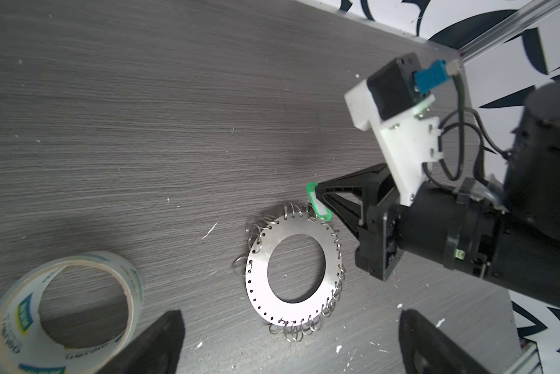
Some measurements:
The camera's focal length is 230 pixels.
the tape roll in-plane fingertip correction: left 0.192 m, down 0.097 m
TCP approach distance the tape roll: 0.044 m
